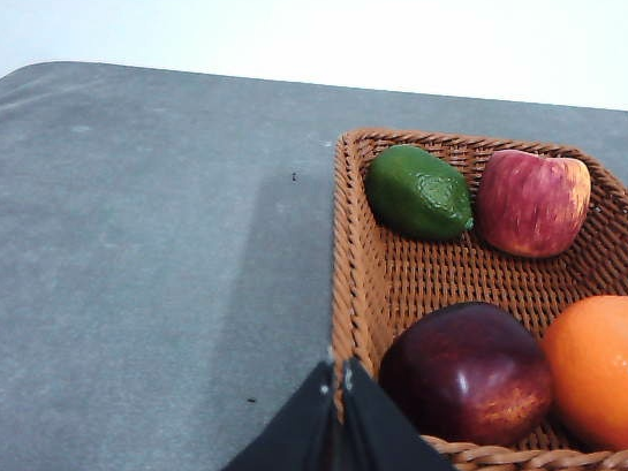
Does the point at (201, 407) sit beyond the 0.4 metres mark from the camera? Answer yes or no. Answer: No.
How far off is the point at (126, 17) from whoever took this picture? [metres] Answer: From where the picture was taken, the point at (126, 17) is about 0.673 metres away.
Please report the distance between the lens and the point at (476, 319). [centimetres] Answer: The camera sees the point at (476, 319) at a depth of 20.9 centimetres.
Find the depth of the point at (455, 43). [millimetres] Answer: The point at (455, 43) has a depth from the camera of 673 millimetres.
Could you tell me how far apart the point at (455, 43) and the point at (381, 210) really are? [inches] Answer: The estimated distance from the point at (381, 210) to the point at (455, 43) is 15.9 inches.
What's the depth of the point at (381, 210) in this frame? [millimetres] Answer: Relative to the camera, the point at (381, 210) sits at a depth of 368 millimetres.
